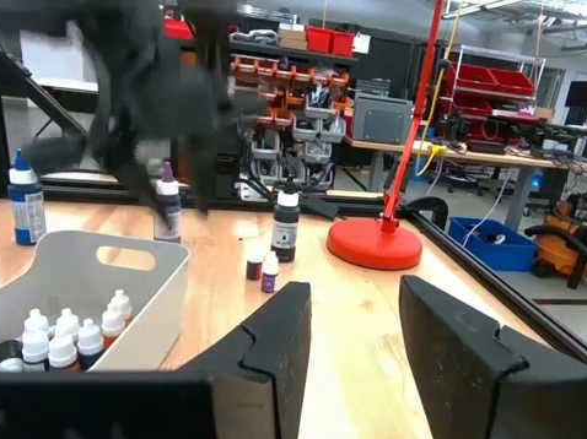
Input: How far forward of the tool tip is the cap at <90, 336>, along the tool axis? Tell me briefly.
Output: About 14.8 cm along the axis.
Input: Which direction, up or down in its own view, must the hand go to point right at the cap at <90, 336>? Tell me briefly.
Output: Down, in the image.
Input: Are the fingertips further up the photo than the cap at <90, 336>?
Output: Yes.
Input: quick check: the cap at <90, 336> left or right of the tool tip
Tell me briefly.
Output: left
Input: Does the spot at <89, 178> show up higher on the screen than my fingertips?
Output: Yes.
